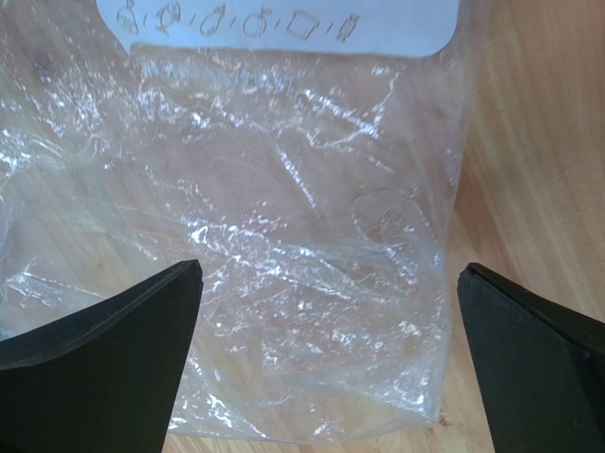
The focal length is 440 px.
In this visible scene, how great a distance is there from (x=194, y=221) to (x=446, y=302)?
0.13 meters

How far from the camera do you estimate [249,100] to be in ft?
0.65

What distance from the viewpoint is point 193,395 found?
259 millimetres

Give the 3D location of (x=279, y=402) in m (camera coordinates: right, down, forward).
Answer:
(-0.012, 0.099, 0.250)

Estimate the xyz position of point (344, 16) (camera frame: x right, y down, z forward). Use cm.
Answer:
(1.5, -7.5, 15.5)

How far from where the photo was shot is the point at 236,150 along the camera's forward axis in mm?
207

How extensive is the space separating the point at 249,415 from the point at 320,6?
0.707 feet

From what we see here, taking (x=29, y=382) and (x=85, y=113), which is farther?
(x=85, y=113)

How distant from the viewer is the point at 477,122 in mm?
184

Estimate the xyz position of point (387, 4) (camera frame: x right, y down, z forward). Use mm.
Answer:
(30, -77, 151)

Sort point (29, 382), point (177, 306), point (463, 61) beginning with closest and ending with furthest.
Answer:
point (29, 382) → point (177, 306) → point (463, 61)

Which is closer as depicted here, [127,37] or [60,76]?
[127,37]

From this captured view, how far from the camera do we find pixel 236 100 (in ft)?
0.66

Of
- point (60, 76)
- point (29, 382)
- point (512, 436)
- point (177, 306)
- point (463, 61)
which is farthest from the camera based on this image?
point (60, 76)

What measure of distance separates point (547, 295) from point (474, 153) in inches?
3.06

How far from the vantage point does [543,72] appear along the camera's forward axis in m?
0.17

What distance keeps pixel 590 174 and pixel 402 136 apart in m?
0.08

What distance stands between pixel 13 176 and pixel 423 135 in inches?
8.11

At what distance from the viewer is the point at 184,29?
0.17 metres

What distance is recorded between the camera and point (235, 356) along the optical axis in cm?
24.5

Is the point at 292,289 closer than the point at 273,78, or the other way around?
the point at 273,78

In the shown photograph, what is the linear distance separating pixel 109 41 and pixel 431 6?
0.14m

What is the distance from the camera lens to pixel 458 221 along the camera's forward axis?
199 millimetres
